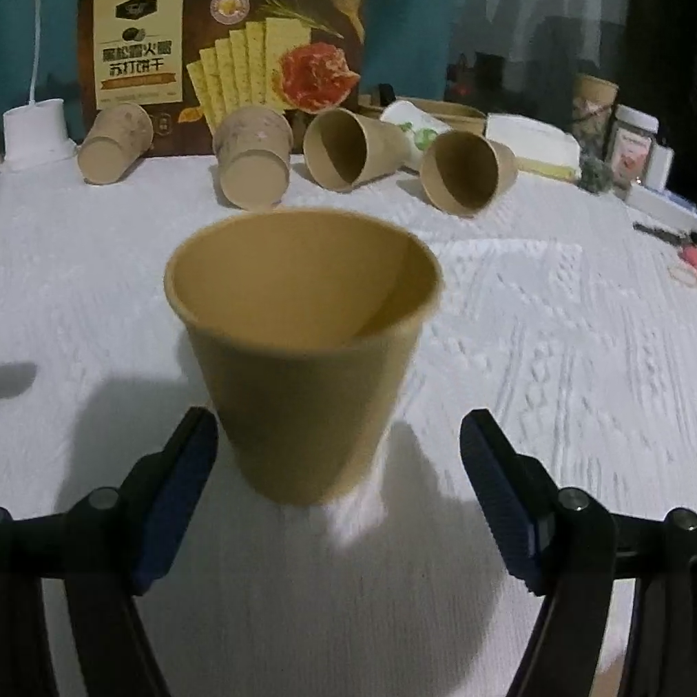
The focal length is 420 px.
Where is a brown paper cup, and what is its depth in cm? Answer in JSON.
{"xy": [297, 407], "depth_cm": 9.3}
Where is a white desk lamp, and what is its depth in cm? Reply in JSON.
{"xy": [37, 137], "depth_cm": 43.2}
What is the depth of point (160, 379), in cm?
17.6
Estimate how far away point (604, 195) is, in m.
0.454
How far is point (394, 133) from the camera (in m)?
0.384
